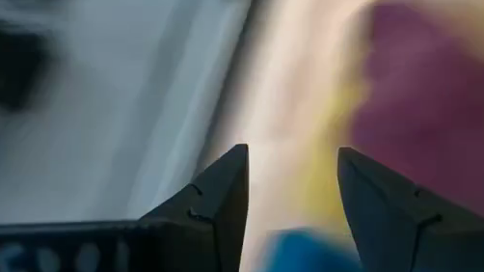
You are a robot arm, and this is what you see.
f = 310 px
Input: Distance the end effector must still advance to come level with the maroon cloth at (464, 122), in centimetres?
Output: 12.1 centimetres
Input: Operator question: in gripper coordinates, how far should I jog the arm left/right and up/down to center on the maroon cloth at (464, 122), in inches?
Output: 5.4 inches right, 1.5 inches down
